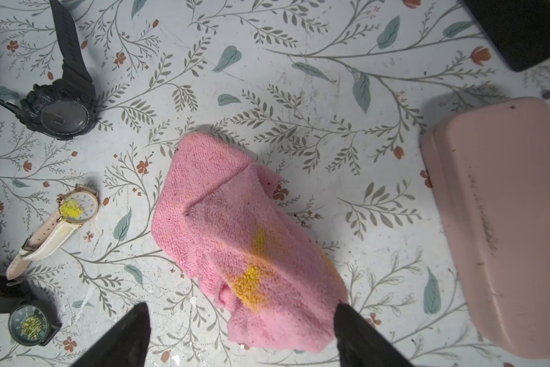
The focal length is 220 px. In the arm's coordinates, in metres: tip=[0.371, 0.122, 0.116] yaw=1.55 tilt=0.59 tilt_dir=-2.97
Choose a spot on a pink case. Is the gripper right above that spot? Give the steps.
Pink case: at (499, 229)
Going straight down, the gripper lands at: (255, 285)
Offset right in the picture ≈ 0.168 m
Offset up in the picture ≈ 0.034 m
Picture right, in the arm's axes = (cos(yaw), sin(yaw)) = (cos(1.55), sin(1.55)) = (0.021, 1.000)
Picture up, in the arm's axes = (-sin(yaw), cos(yaw)) = (-1.000, 0.021)
Move = offset right × picture right + offset up × picture up = 0.168 × (0.021, 1.000) + 0.034 × (-1.000, 0.021) = (-0.030, 0.169) m
New position = tip + move = (0.371, 0.122) + (-0.030, 0.169) = (0.341, 0.291) m
Distance to move = √((-0.030)² + 0.169²) = 0.172 m
Lined up (within 0.02 m)? 0.172 ≥ 0.02, so no
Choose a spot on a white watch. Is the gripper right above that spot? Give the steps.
White watch: at (78, 205)
Going straight down, the gripper lands at: (255, 285)
Offset right in the picture ≈ -0.176 m
Offset up in the picture ≈ 0.050 m
Picture right, in the arm's axes = (cos(yaw), sin(yaw)) = (cos(1.55), sin(1.55)) = (0.021, 1.000)
Picture up, in the arm's axes = (-sin(yaw), cos(yaw)) = (-1.000, 0.021)
Move = offset right × picture right + offset up × picture up = -0.176 × (0.021, 1.000) + 0.050 × (-1.000, 0.021) = (-0.054, -0.175) m
New position = tip + move = (0.371, 0.122) + (-0.054, -0.175) = (0.317, -0.053) m
Distance to move = √((-0.054)² + (-0.175)²) = 0.183 m
Lined up (within 0.02 m)? 0.183 ≥ 0.02, so no
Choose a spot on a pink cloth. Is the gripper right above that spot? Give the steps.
Pink cloth: at (239, 242)
Going straight down, the gripper lands at: (255, 285)
Offset right in the picture ≈ -0.011 m
Offset up in the picture ≈ 0.024 m
Picture right, in the arm's axes = (cos(yaw), sin(yaw)) = (cos(1.55), sin(1.55)) = (0.021, 1.000)
Picture up, in the arm's axes = (-sin(yaw), cos(yaw)) = (-1.000, 0.021)
Move = offset right × picture right + offset up × picture up = -0.011 × (0.021, 1.000) + 0.024 × (-1.000, 0.021) = (-0.024, -0.010) m
New position = tip + move = (0.371, 0.122) + (-0.024, -0.010) = (0.347, 0.112) m
Distance to move = √((-0.024)² + (-0.010)²) = 0.026 m
Lined up (within 0.02 m)? 0.026 ≥ 0.02, so no
